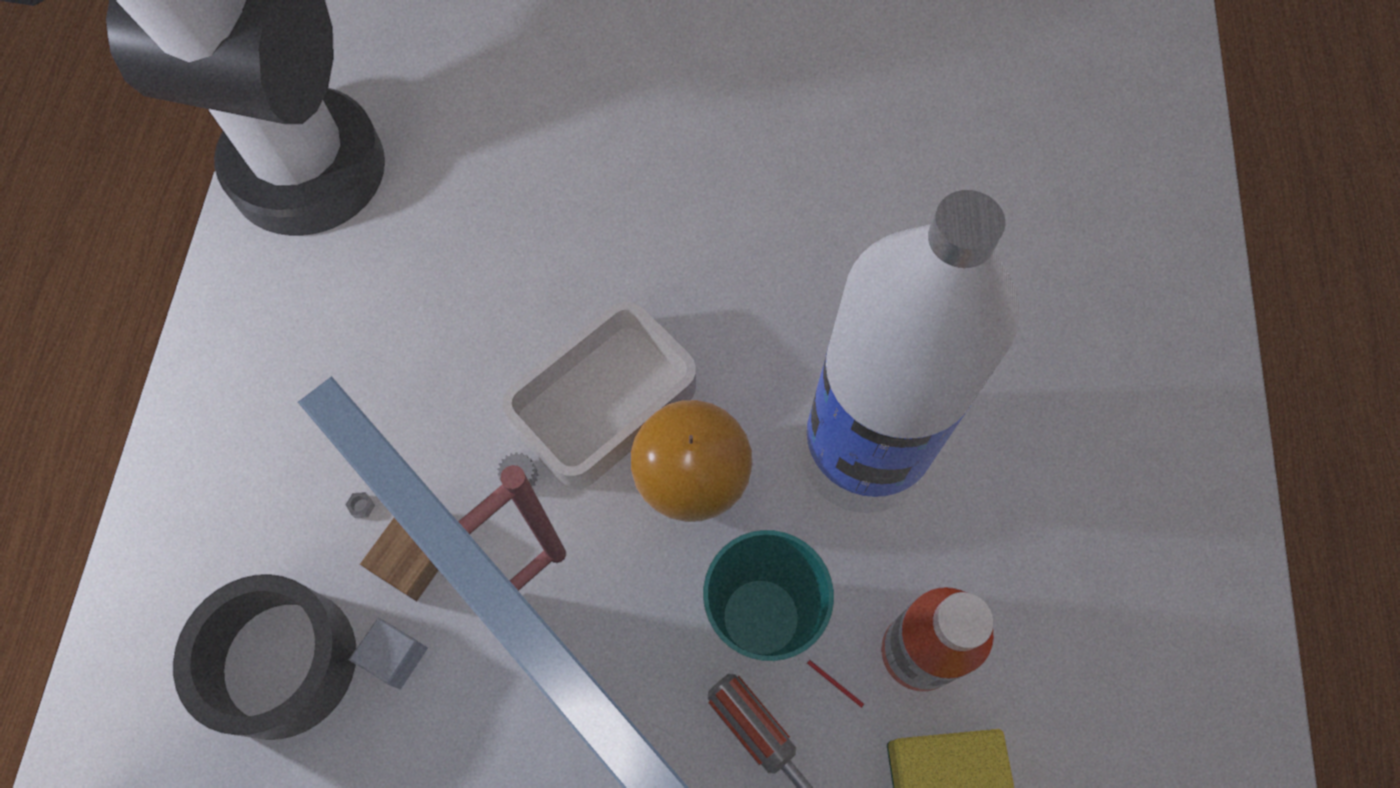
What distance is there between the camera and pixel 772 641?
0.66m

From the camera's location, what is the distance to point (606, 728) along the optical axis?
294mm

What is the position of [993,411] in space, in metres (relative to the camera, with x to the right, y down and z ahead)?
(0.214, 0.013, 0.730)

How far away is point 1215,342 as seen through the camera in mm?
751

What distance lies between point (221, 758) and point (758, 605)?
35.9 cm

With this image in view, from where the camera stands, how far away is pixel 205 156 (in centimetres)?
171.0

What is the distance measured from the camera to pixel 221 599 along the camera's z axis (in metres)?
0.63

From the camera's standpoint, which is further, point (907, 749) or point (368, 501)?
point (368, 501)

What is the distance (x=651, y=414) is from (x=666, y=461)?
63 millimetres

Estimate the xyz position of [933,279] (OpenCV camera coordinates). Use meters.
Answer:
(0.105, -0.052, 0.452)

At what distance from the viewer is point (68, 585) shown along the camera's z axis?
1433mm

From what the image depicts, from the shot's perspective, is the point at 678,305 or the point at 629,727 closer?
the point at 629,727

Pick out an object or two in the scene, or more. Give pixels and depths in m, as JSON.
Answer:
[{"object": "screwdriver", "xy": [755, 727], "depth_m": 0.624}]

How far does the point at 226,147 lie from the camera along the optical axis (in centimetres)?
77.7

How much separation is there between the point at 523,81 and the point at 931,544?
1.649ft

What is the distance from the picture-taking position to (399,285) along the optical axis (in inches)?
30.33

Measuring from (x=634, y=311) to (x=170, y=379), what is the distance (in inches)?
13.70

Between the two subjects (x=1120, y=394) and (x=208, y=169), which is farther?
(x=208, y=169)
